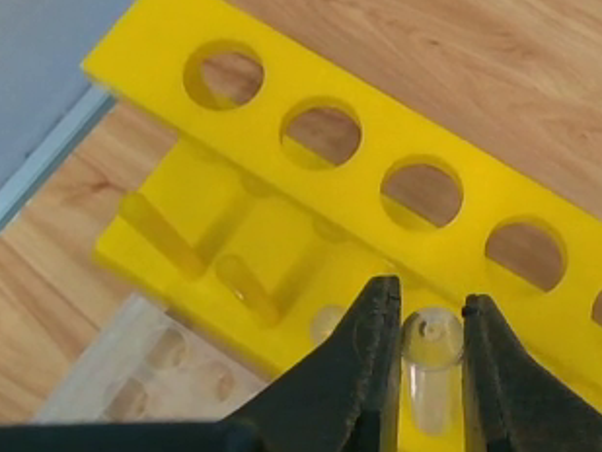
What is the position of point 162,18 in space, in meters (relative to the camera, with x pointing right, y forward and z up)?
(-0.038, 0.220, 0.058)

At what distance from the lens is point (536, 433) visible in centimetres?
7.9

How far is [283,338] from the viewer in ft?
0.883

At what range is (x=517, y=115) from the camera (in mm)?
302

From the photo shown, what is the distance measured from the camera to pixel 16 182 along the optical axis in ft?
1.166

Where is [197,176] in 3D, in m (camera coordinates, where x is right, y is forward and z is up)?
(-0.037, 0.292, 0.018)

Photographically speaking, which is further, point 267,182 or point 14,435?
point 267,182

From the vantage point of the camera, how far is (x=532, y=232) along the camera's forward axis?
0.282m

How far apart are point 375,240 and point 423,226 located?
14 mm

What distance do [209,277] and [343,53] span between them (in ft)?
0.358

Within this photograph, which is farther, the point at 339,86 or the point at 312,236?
the point at 312,236

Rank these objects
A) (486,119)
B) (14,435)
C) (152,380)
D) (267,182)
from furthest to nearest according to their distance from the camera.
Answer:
(486,119) > (152,380) > (267,182) > (14,435)

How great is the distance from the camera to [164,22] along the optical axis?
8.65 inches

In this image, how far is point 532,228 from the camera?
283 mm

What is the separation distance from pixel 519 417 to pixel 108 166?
0.251 meters

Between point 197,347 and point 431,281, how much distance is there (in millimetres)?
115

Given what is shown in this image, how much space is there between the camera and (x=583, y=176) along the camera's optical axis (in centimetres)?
29.1

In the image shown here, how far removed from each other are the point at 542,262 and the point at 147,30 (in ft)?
0.524

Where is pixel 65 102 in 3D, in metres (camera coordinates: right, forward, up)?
(-0.103, 0.361, 0.055)

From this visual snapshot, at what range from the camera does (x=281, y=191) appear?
0.204 m

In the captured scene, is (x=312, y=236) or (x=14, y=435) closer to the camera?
(x=14, y=435)

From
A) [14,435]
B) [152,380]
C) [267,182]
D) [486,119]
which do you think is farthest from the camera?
[486,119]
